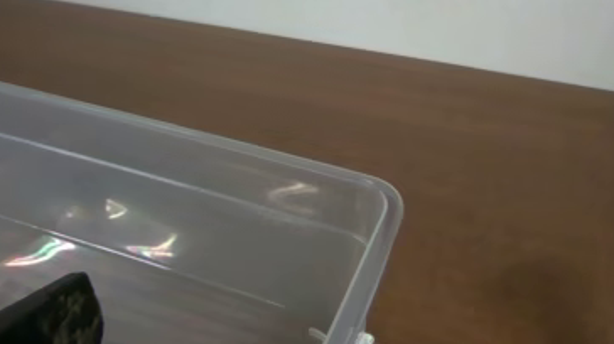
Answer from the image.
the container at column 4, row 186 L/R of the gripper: left
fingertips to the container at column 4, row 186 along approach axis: 207 millimeters
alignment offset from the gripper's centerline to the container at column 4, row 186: 219 millimeters to the left; 113 millimeters down
